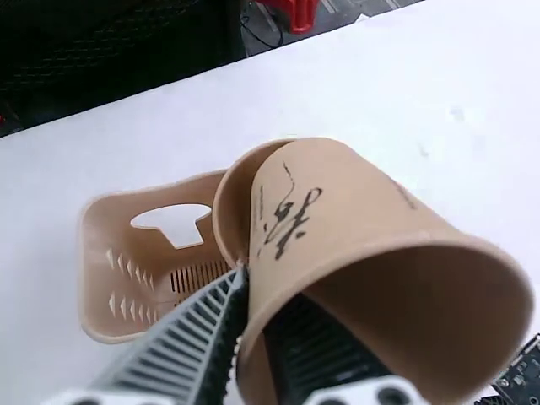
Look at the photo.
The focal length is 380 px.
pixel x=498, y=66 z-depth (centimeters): 44
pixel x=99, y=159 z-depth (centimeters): 39
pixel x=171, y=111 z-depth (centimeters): 41
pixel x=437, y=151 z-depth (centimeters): 40
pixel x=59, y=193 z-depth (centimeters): 37
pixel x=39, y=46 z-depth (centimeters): 59
